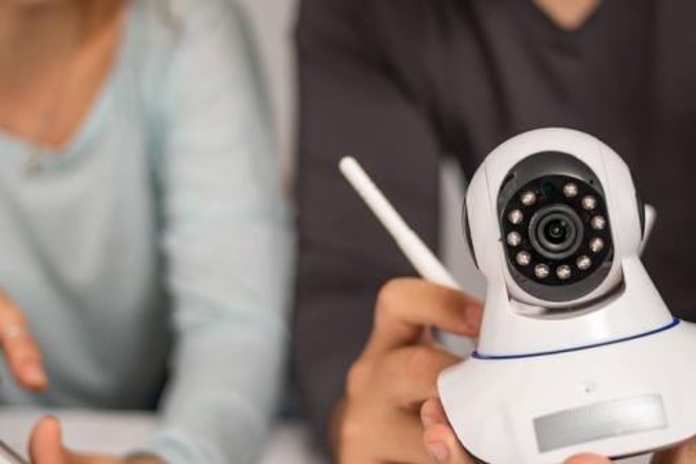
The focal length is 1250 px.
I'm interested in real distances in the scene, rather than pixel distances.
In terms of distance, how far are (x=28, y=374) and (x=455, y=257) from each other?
0.79 m

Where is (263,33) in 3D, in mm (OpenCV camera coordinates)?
(-128, -299, 1875)

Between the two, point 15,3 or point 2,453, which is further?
point 15,3

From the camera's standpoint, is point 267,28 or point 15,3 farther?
point 267,28

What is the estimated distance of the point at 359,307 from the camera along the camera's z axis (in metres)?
0.96

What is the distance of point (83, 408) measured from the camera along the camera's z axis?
131cm

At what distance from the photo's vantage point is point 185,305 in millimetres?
1093

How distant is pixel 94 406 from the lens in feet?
4.30

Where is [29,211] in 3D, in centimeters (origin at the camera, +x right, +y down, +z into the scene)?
(-32, -2, 124)

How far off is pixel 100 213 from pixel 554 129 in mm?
792

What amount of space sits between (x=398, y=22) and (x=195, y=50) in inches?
9.2

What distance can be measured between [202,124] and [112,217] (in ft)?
0.53

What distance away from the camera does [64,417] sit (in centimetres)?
101

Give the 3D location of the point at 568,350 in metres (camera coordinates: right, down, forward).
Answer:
(0.09, 0.05, 0.52)

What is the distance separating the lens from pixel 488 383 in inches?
21.2

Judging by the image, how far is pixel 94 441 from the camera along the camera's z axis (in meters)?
0.96

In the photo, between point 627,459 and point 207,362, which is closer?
point 627,459

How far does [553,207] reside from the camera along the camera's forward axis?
0.51m

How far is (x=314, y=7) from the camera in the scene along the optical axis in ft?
3.45

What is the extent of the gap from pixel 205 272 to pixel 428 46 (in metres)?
0.28

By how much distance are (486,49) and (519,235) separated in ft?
1.71

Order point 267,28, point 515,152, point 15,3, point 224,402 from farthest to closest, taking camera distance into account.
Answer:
point 267,28, point 15,3, point 224,402, point 515,152

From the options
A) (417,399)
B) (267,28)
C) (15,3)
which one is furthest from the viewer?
(267,28)
